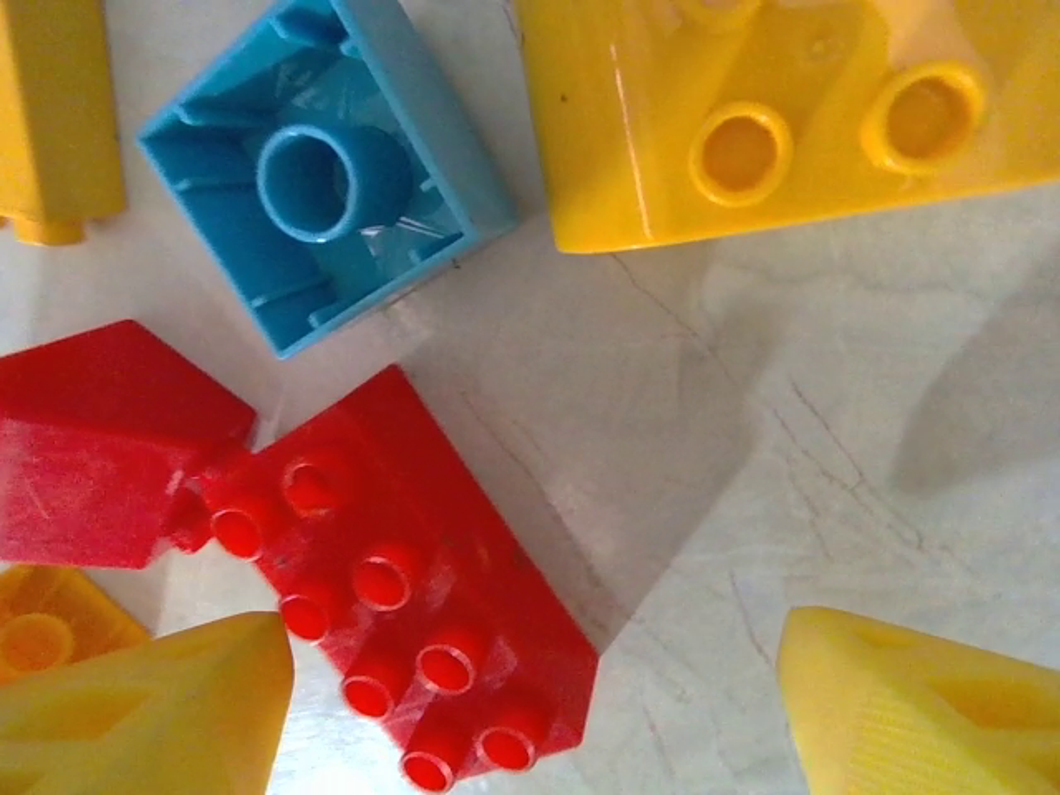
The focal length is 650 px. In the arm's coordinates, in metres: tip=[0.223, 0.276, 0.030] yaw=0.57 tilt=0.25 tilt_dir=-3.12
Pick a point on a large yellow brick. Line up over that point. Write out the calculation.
Large yellow brick: pixel (780, 116)
Where the gripper would land: (540, 619)
Gap right in the picture ~ 0.026 m
Gap up in the picture ~ 0.068 m
Picture right, in the arm's axes = (cos(yaw), sin(yaw)) = (cos(0.57), sin(0.57)) = (0.842, 0.540)
Picture up, in the arm's axes = (-sin(yaw), cos(yaw)) = (-0.540, 0.842)
Move = gap right * picture right + gap up * picture up = 0.026 * (0.842, 0.540) + 0.068 * (-0.540, 0.842) = (-0.015, 0.071) m
Target = tip + move = (0.223, 0.276) + (-0.015, 0.071) = (0.208, 0.347) m
Length of the move = sqrt((-0.015)**2 + 0.071**2) = 0.073 m
Lined up before moving (within 0.02 m)? 0.073 >= 0.02, so no
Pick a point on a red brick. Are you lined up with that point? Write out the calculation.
Red brick: pixel (413, 613)
Where the gripper would land: (540, 619)
Gap right in the picture ~ -0.018 m
Gap up in the picture ~ 0.003 m
Picture right, in the arm's axes = (cos(yaw), sin(yaw)) = (cos(0.57), sin(0.57)) = (0.842, 0.540)
Picture up, in the arm's axes = (-sin(yaw), cos(yaw)) = (-0.540, 0.842)
Move = gap right * picture right + gap up * picture up = -0.018 * (0.842, 0.540) + 0.003 * (-0.540, 0.842) = (-0.017, -0.007) m
Target = tip + move = (0.223, 0.276) + (-0.017, -0.007) = (0.206, 0.269) m
Length of the move = sqrt((-0.017)**2 + (-0.007)**2) = 0.018 m
Lined up (within 0.02 m)? 0.018 < 0.02, so yes
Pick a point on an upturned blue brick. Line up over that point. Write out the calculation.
Upturned blue brick: pixel (322, 166)
Where the gripper would land: (540, 619)
Gap right in the picture ~ -0.027 m
Gap up in the picture ~ 0.065 m
Picture right, in the arm's axes = (cos(yaw), sin(yaw)) = (cos(0.57), sin(0.57)) = (0.842, 0.540)
Picture up, in the arm's axes = (-sin(yaw), cos(yaw)) = (-0.540, 0.842)
Move = gap right * picture right + gap up * picture up = -0.027 * (0.842, 0.540) + 0.065 * (-0.540, 0.842) = (-0.058, 0.040) m
Target = tip + move = (0.223, 0.276) + (-0.058, 0.040) = (0.165, 0.316) m
Length of the move = sqrt((-0.058)**2 + 0.040**2) = 0.070 m
Lined up before moving (within 0.02 m)? 0.070 >= 0.02, so no
